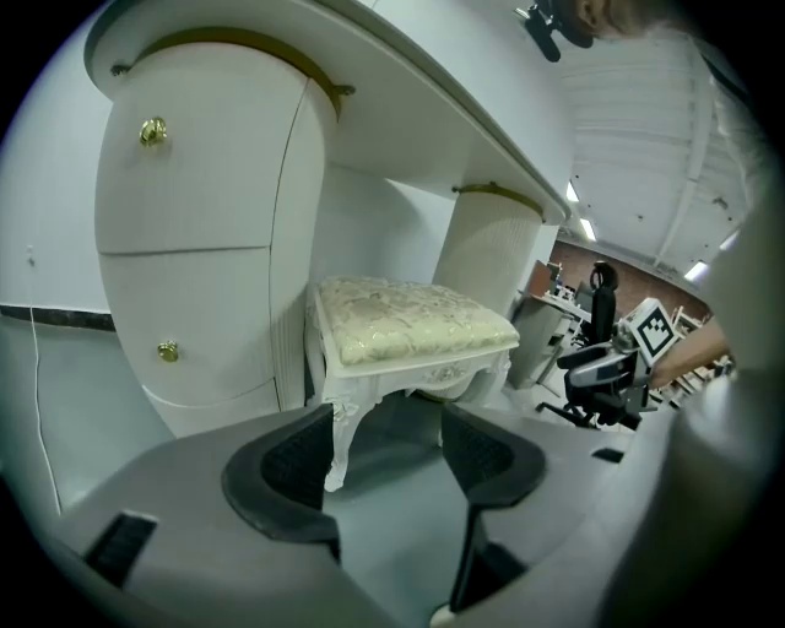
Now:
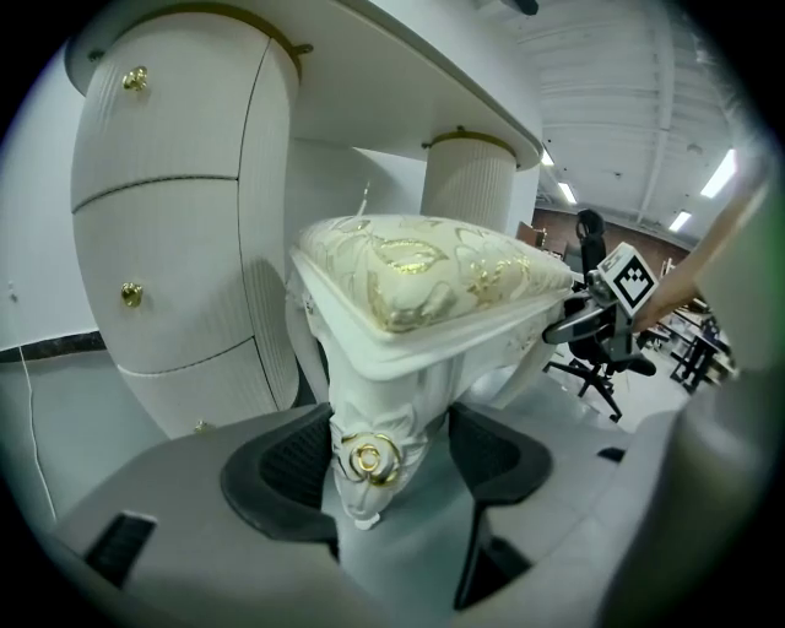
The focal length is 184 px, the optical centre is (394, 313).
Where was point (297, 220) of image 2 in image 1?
[321, 247]
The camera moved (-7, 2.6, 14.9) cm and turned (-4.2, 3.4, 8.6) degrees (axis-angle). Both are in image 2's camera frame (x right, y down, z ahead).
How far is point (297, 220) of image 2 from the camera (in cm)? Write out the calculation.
Match in image 1: (321, 247)
Lens distortion: too large to triangulate
Depth by eye: about 49.6 cm
